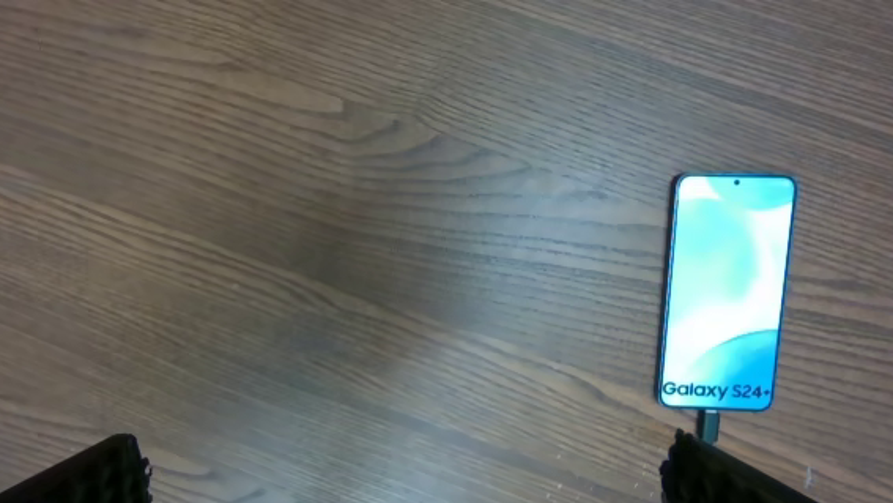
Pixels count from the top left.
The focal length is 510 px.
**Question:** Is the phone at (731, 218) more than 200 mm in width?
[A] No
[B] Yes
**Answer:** A

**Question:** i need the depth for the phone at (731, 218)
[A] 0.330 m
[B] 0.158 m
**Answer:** A

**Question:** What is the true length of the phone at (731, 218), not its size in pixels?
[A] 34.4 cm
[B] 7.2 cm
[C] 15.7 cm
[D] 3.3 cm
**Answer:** C

